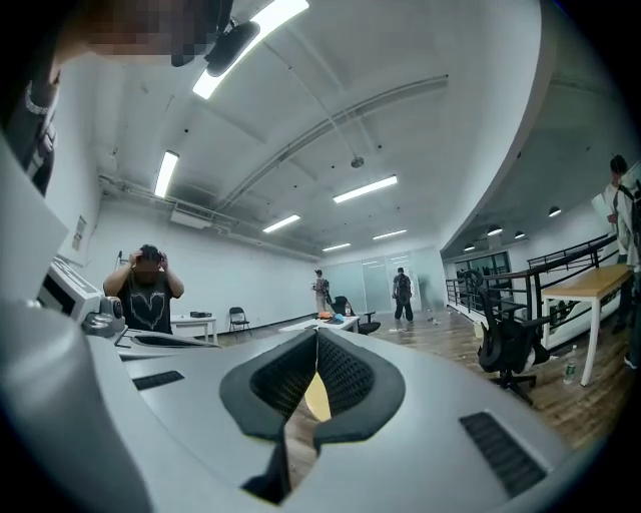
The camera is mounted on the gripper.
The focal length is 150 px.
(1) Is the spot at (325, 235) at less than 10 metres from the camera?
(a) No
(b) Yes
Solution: (b)
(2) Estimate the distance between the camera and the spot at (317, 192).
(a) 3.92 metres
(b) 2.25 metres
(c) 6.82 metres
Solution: (a)
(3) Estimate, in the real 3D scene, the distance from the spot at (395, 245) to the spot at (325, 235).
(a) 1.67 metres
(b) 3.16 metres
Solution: (b)
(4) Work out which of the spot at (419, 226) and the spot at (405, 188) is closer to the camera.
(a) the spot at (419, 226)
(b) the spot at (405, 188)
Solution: (b)
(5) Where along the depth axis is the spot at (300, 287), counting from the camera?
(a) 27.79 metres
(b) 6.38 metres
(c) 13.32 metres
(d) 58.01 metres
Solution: (b)
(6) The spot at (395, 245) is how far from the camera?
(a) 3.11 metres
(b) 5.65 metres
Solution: (b)
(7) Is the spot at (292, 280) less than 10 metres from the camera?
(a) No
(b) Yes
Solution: (b)
